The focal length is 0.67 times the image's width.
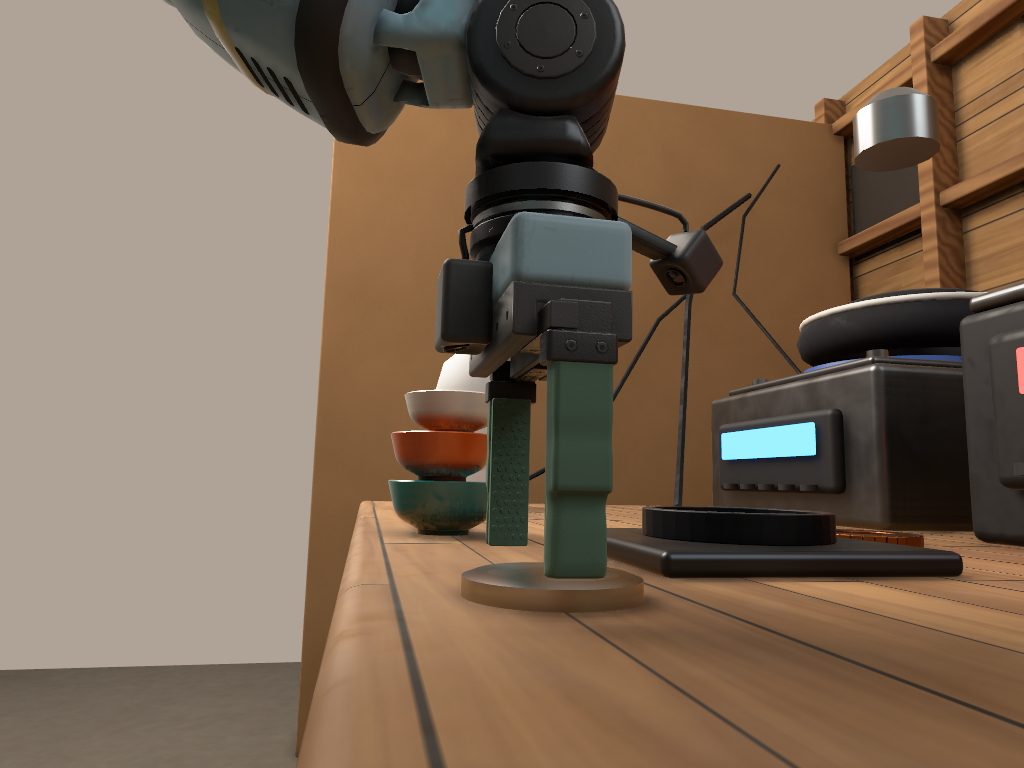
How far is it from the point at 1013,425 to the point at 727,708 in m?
0.596

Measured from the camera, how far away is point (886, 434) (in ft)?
2.703

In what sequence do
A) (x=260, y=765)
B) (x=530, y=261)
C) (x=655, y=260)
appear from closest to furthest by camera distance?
(x=530, y=261), (x=655, y=260), (x=260, y=765)

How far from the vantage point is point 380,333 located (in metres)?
2.229

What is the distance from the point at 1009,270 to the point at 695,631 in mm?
2267

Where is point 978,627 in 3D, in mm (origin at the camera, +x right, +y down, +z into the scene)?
(164, 86, 245)

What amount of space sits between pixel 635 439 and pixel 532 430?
0.358 meters

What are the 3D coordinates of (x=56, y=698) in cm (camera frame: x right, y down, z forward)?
(-163.1, 112.6, 249.9)

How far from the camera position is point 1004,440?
1.999 feet

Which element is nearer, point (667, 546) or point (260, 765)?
point (667, 546)

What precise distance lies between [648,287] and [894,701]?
235.3cm

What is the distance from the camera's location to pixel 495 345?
284 mm

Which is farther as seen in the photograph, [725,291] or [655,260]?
[725,291]

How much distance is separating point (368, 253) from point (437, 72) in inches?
78.70

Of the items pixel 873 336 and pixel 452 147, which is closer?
pixel 873 336

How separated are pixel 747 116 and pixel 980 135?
0.776m

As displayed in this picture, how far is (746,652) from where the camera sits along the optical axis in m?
0.200

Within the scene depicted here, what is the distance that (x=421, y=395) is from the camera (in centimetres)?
60.1

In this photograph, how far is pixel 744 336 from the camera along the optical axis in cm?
249.1

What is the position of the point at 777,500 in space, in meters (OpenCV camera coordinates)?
(0.387, 0.170, 1.018)

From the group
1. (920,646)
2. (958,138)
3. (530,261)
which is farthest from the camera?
(958,138)

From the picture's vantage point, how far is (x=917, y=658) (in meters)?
0.198

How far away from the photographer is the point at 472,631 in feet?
0.720
